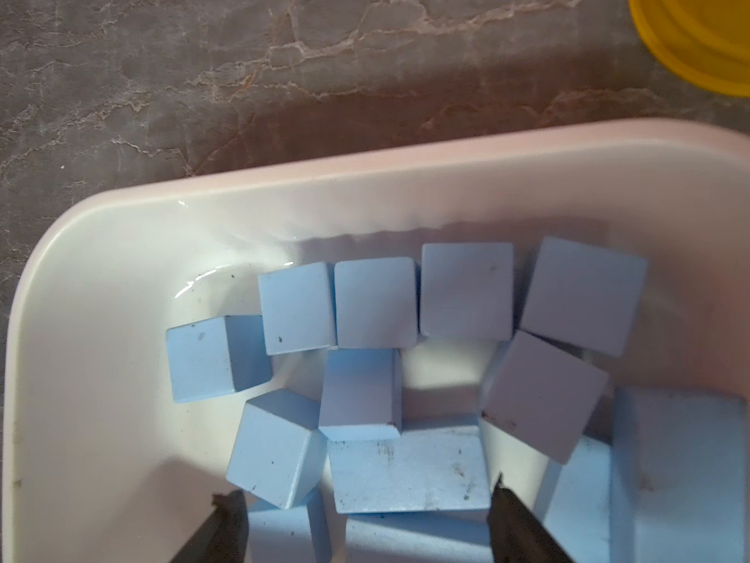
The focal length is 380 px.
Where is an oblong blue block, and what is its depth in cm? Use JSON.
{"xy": [409, 468], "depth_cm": 14.4}
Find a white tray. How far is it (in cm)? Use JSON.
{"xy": [357, 176], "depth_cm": 10.3}
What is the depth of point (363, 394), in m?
0.14
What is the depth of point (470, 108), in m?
0.16
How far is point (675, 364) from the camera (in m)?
0.13
